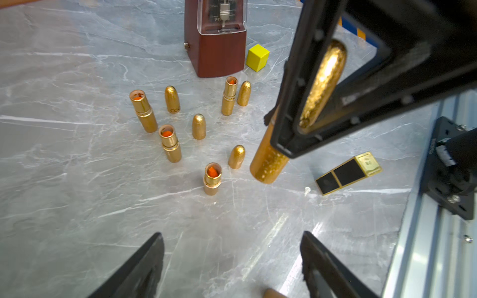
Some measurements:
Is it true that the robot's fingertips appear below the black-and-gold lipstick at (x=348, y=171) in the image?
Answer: Yes.
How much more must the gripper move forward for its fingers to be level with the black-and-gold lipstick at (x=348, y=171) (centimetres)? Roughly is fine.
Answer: 9 cm.
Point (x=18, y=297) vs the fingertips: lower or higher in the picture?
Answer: Lower.
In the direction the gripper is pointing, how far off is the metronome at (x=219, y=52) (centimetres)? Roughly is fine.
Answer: 24 cm.
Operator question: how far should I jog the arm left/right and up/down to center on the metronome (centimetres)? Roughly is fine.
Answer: 2 cm left; 9 cm up.
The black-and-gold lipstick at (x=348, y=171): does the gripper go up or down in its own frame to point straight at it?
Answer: Down.
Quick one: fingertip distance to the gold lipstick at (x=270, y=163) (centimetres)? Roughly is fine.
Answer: 5 cm.
